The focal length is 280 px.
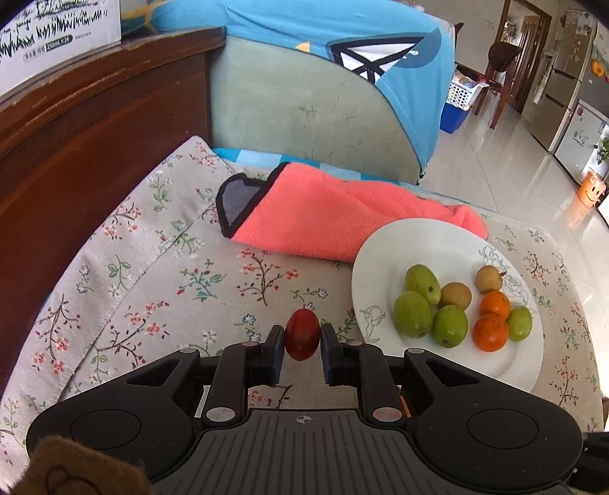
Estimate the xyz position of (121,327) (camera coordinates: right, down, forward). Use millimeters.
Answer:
(-143, 49, 185)

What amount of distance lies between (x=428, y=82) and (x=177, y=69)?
0.28 metres

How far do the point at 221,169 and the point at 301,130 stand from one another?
120 millimetres

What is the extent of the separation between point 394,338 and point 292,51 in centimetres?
33.0

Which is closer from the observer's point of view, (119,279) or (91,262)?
(91,262)

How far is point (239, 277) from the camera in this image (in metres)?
0.23

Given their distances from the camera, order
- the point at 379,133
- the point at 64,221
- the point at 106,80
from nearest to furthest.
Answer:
the point at 106,80, the point at 64,221, the point at 379,133

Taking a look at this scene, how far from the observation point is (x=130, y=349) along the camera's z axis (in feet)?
0.57

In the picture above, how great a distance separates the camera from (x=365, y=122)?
321 mm

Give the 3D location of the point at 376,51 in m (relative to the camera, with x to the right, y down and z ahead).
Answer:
(0.080, -0.240, 0.248)

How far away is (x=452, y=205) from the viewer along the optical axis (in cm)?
30.6

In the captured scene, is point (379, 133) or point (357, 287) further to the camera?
point (379, 133)

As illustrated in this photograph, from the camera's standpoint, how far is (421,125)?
302 mm

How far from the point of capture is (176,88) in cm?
24.9

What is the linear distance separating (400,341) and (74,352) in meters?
0.24

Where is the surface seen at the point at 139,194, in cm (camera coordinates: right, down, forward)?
(-15.7, -6.6, 23.2)

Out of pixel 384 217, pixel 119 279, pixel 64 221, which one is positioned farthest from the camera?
pixel 384 217

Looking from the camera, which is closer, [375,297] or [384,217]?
[375,297]

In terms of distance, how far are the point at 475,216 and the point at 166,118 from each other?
0.37 metres

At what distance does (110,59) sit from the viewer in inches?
5.36

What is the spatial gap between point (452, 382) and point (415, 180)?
0.36m

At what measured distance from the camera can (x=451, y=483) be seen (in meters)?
0.04

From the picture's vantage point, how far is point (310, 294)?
0.733 ft
